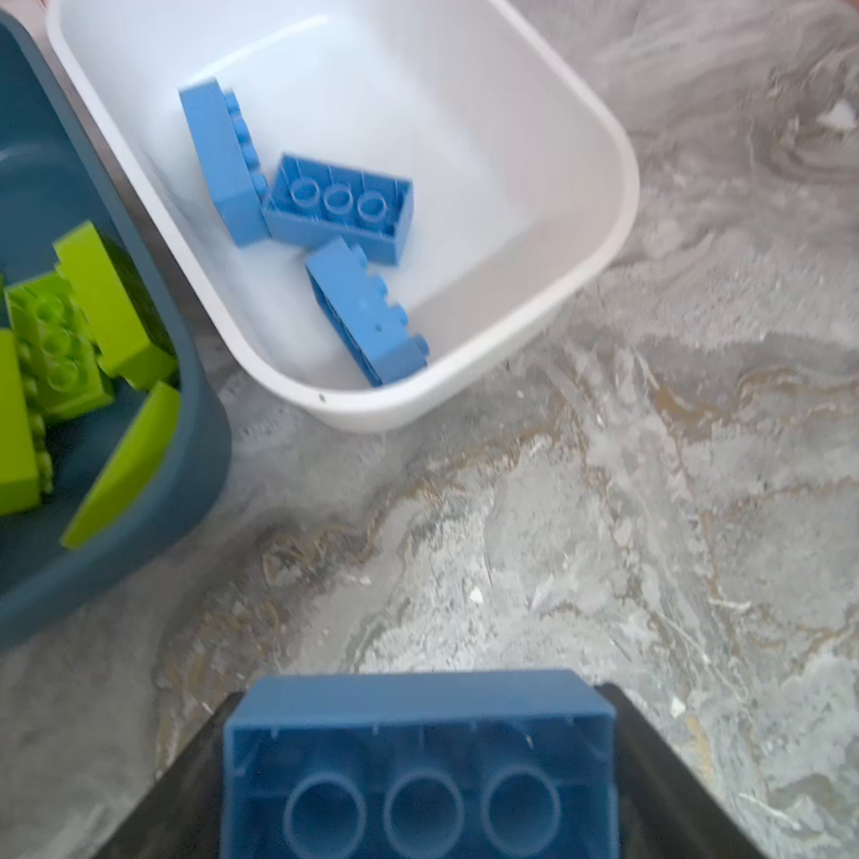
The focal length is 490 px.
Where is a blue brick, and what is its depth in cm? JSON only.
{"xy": [420, 773], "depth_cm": 7.9}
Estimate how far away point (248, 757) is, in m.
0.078
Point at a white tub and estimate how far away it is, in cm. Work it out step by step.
Location: (627, 185)
Edge pixels: (168, 245), (533, 27)
Span in pixels = sqrt((533 - 168)^2 + (245 - 27)^2) = 425 px
Actual span: about 15.6 cm
Depth = focal length * actual span / span in pixels = 490 * 15.6 / 425 = 18.0 cm
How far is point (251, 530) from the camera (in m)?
0.206
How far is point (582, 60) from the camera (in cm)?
27.5
